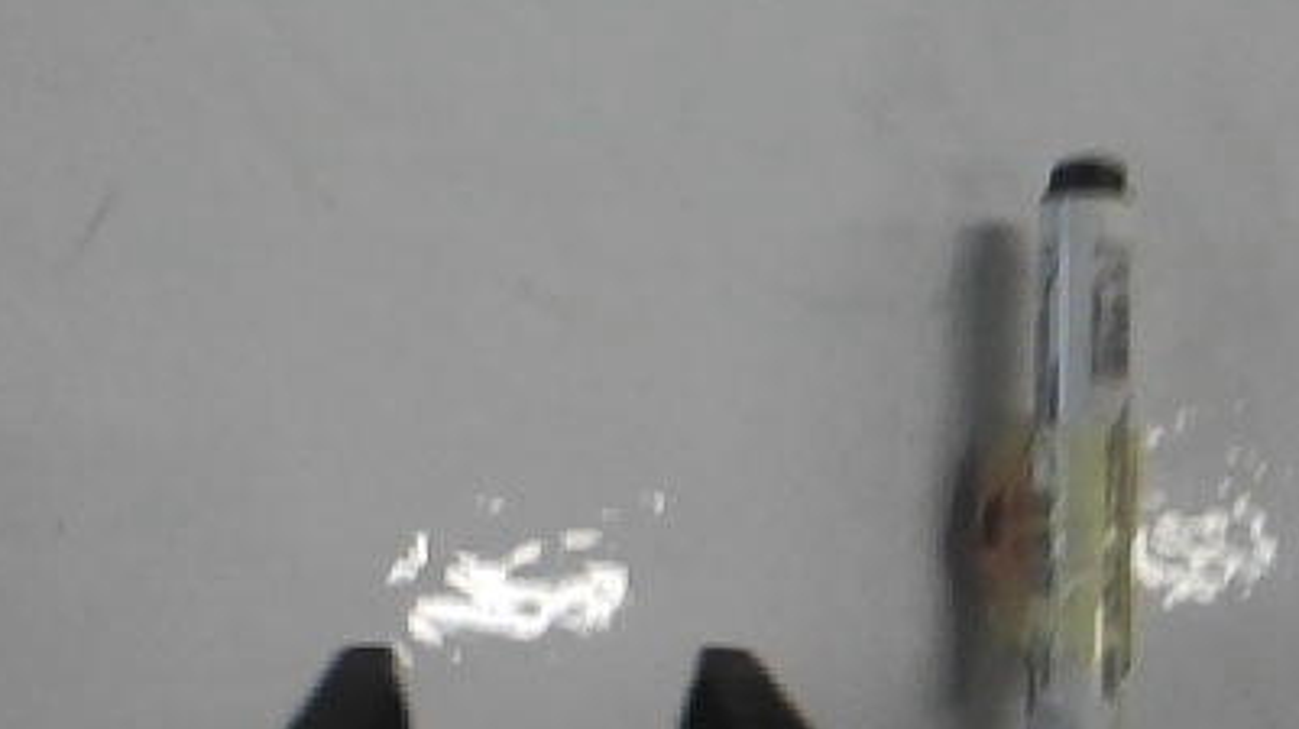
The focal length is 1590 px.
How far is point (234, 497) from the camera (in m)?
0.247
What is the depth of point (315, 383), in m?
0.252
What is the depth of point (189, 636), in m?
0.244
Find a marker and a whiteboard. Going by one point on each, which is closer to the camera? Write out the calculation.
Marker: pixel (1080, 630), depth ≈ 27.4 cm
Whiteboard: pixel (137, 244), depth ≈ 24.4 cm
Depths: 24.4 < 27.4
Answer: whiteboard
